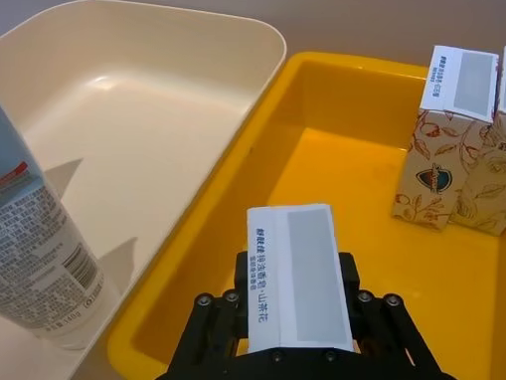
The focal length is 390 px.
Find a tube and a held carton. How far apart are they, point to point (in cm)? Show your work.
Tube: pixel (2, 220), depth ≈ 16.5 cm
Held carton: pixel (290, 250), depth ≈ 14.9 cm
Difference across the image ≈ 12.2 cm
Depth difference = 16.5 - 14.9 = 1.6 cm
Distance = √(difference across the image² + depth difference²) = √(12.2² + 1.6²) = 12.3 cm
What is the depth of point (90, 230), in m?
0.294
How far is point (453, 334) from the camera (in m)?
0.222
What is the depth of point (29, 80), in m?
0.358
